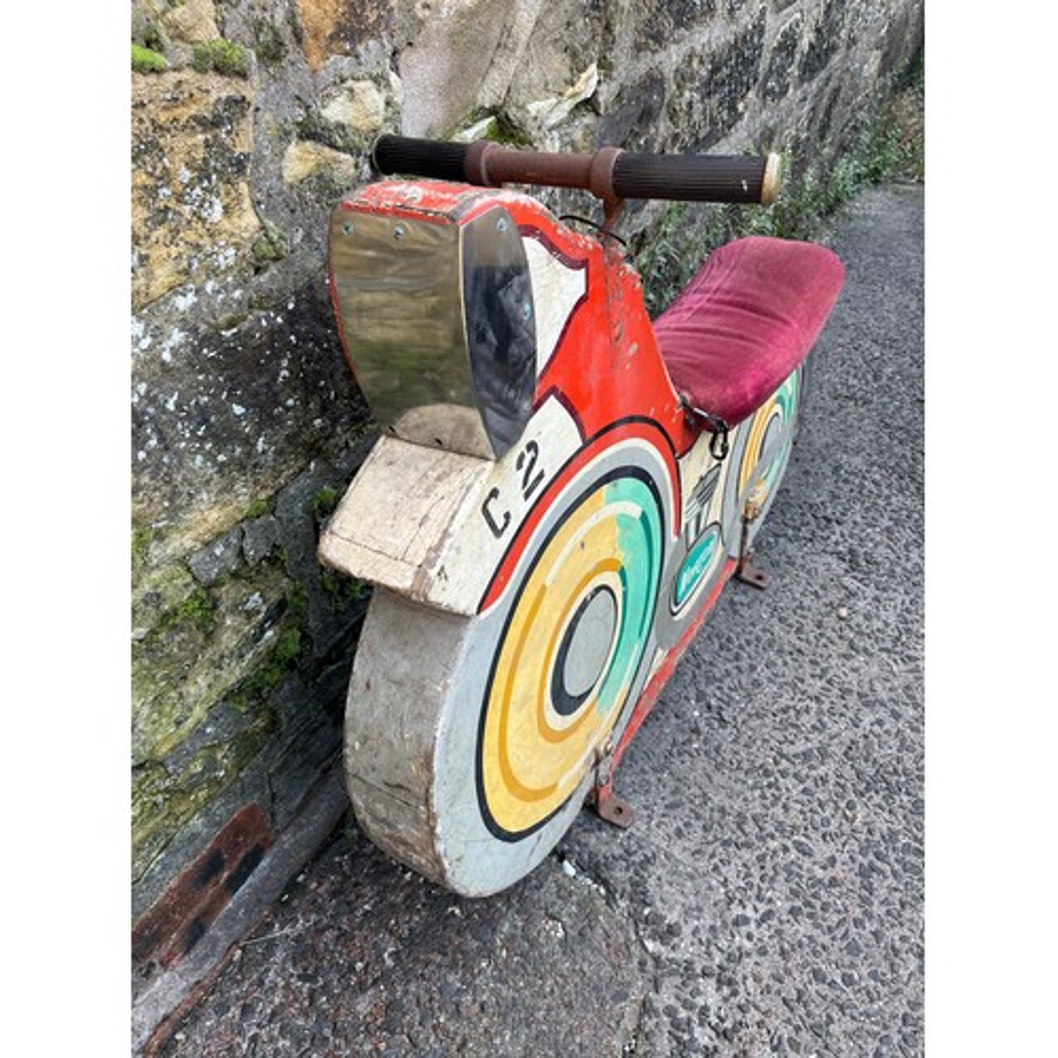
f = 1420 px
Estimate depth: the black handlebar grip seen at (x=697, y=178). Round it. 1.2 meters
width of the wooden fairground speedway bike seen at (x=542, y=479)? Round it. 0.3 meters
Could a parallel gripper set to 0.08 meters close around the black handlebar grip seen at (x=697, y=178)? yes
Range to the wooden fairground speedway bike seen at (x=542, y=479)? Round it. 1.2 meters
